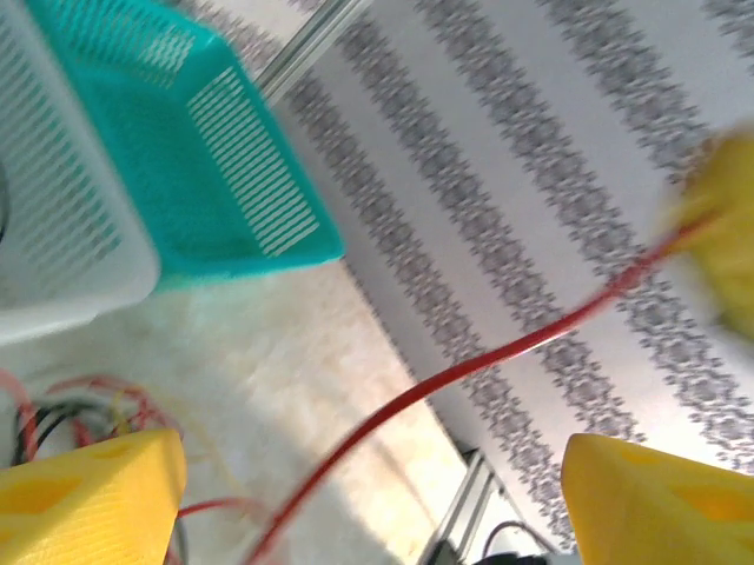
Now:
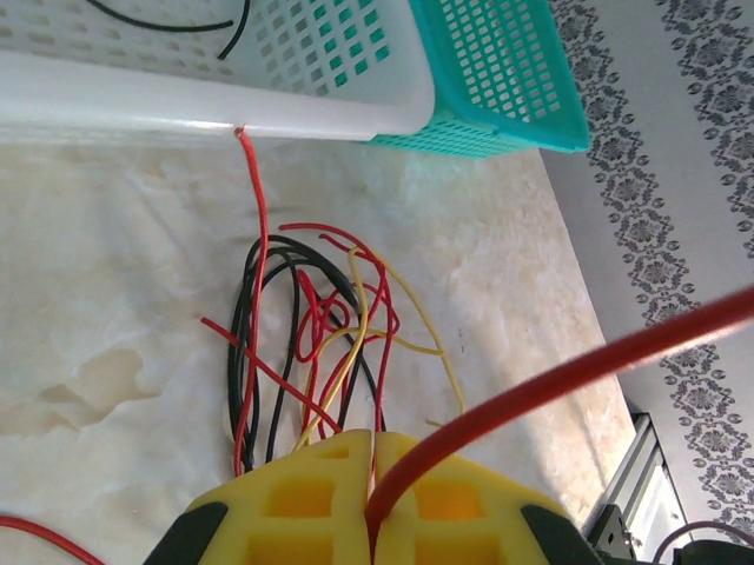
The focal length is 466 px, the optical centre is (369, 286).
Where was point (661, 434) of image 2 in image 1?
[493, 463]
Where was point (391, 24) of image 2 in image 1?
[118, 221]
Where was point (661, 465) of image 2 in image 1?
[498, 490]
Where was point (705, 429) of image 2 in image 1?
[519, 449]
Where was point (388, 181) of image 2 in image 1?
[172, 318]
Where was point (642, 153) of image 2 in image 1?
[416, 238]
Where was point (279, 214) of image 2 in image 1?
[54, 376]
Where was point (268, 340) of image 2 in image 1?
hidden
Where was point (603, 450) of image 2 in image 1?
[428, 493]
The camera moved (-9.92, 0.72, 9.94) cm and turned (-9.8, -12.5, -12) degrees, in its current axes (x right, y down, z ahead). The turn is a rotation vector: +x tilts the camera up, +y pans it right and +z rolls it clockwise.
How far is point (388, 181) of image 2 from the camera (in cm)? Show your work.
Match in image 1: (172, 318)
Lens distortion: small
Corrected for the turn = (172, 318) rotated by (9.8, 12.5, 12) degrees = (288, 210)
Disparity in x = 288 - 388 = -100 px
Pixels from centre = 288 - 369 = -81 px
Depth = (focal length * move right - pixels from centre * move ahead) / disparity = (466 * (-9.92) - (-81) * 9.94) / (-100) = (-4622.72 - (-805.14)) / (-100) = -3817.58 / (-100) = 38.2 cm
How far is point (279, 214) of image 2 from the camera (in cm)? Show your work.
Match in image 1: (54, 376)
Lens distortion: small
Corrected for the turn = (54, 376) rotated by (9.8, 12.5, 12) degrees = (184, 241)
Disparity in x = 184 - 279 = -95 px
Pixels from centre = 184 - 369 = -185 px
Depth = (focal length * move right - pixels from centre * move ahead) / disparity = (466 * (-9.92) - (-185) * 9.94) / (-95) = (-4622.72 - (-1838.9)) / (-95) = -2783.82 / (-95) = 29.3 cm
